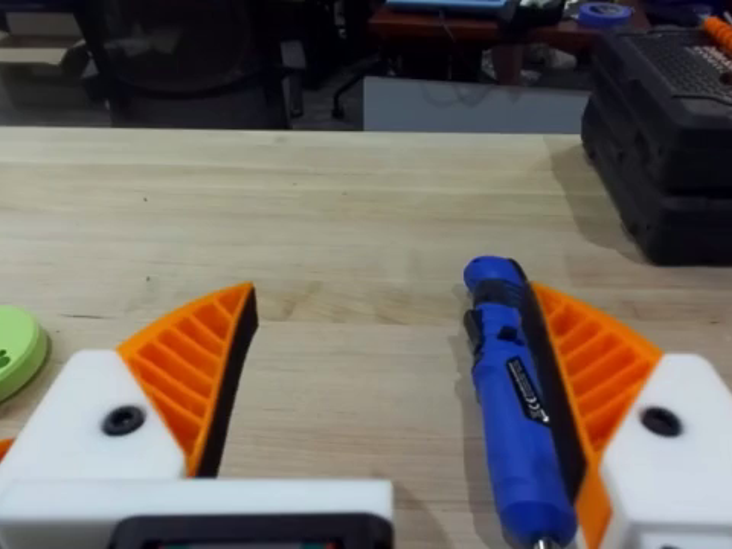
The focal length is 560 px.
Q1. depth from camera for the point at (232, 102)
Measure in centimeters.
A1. The depth is 150.1 centimeters.

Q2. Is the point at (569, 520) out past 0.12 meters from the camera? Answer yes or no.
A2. yes

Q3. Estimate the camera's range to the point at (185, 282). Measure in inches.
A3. That's 17.6 inches.

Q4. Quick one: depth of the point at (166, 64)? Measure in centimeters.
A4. The depth is 142.3 centimeters.

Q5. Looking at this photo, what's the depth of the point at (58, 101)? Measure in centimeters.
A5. Estimated at 292.8 centimeters.

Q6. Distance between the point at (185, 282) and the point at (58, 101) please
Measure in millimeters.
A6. approx 3010 millimeters

